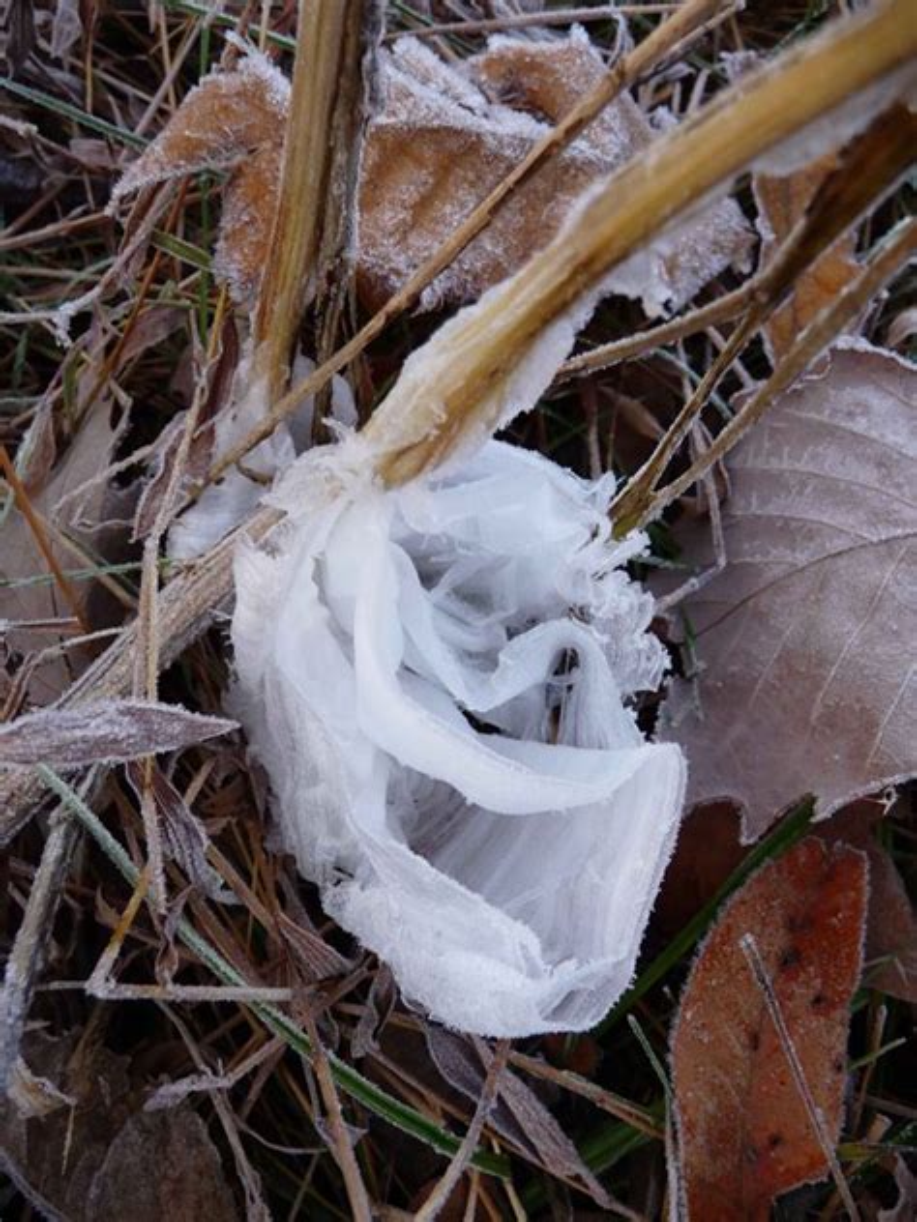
Is the ribbon of ice nearer to the point the photo was taken from than the spot at pixel (511,128)? Reply YES or NO.

YES.

Is the spot at pixel (596,505) nearer to the point the photo was taken from than the spot at pixel (529,20)? Reply YES or NO.

YES.

The dry plant stem seen at (151,610) is how far from the camera?

Around 30.8 centimeters.

Tell me the distance from the camera to the brown dry leaf seen at (440,167).

Around 34.5 centimeters.

how about the spot at pixel (478,654), is it farther than 20 centimeters from the camera
Reply YES or NO.

YES.

Based on this photo, what's the distance between the brown dry leaf seen at (440,167) and the dry plant stem seen at (151,610)?

Around 9.9 centimeters.

